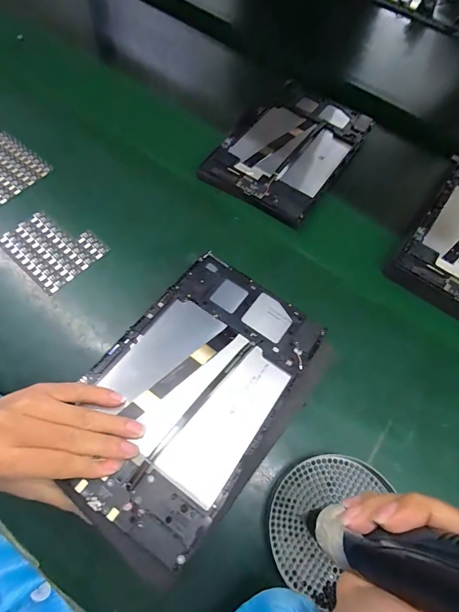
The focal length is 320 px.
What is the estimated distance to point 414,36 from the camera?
76.2 cm

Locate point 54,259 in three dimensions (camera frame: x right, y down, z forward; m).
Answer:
(-0.192, -0.050, 0.351)

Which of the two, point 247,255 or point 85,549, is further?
point 247,255

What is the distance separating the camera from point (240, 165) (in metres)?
0.428

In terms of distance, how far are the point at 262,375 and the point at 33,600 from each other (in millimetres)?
315

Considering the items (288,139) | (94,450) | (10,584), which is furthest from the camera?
(288,139)

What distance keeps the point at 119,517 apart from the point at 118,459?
0.129 ft

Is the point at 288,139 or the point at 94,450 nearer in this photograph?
the point at 94,450

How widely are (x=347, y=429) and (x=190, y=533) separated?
0.168m

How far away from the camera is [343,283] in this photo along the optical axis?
37.7 cm

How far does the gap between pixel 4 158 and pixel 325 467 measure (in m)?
0.508

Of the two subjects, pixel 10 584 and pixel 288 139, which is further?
pixel 288 139

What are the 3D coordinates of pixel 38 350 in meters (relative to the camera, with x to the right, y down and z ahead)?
(-0.198, 0.048, 0.321)

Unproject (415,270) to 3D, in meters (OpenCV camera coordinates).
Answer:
(0.207, -0.037, 0.366)

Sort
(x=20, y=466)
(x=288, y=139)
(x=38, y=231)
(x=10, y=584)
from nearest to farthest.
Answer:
(x=20, y=466) → (x=10, y=584) → (x=38, y=231) → (x=288, y=139)

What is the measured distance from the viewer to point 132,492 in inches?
8.74

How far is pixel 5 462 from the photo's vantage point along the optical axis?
190mm

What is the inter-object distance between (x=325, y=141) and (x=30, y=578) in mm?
616

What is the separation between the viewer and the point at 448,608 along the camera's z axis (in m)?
0.124

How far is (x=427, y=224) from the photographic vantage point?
0.398m

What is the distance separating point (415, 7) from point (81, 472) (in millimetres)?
1032

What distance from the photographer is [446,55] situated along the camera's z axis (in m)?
1.088

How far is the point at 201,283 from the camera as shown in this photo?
0.321 meters
